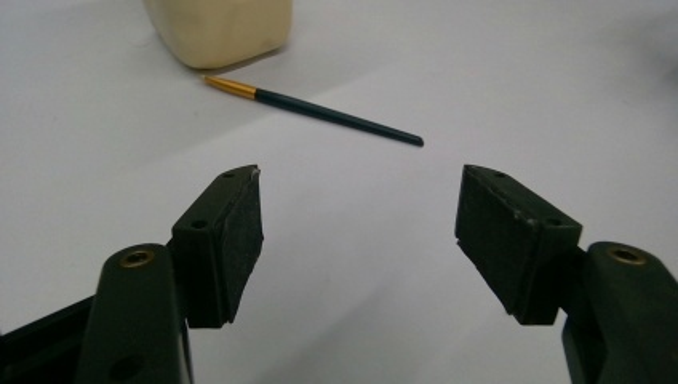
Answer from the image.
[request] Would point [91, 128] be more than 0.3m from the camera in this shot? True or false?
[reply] False
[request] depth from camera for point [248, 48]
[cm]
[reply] I'd say 23.1cm.
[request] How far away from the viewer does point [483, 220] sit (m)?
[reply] 0.090m from the camera.
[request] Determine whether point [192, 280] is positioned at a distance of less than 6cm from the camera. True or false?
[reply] False
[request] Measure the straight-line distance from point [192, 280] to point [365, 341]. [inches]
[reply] Straight line: 3.7in.
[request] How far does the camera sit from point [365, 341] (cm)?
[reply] Approximately 14.6cm.
